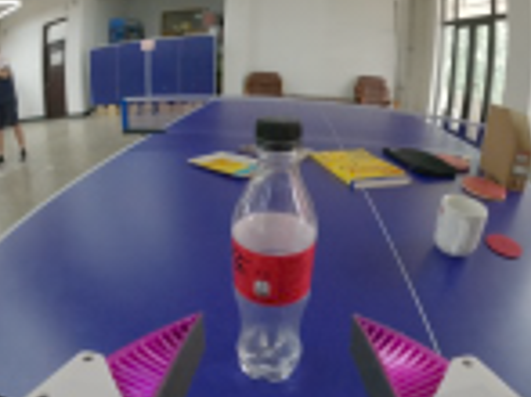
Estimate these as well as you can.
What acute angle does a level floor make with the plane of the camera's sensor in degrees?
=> 66
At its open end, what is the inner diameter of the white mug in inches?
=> 3.2
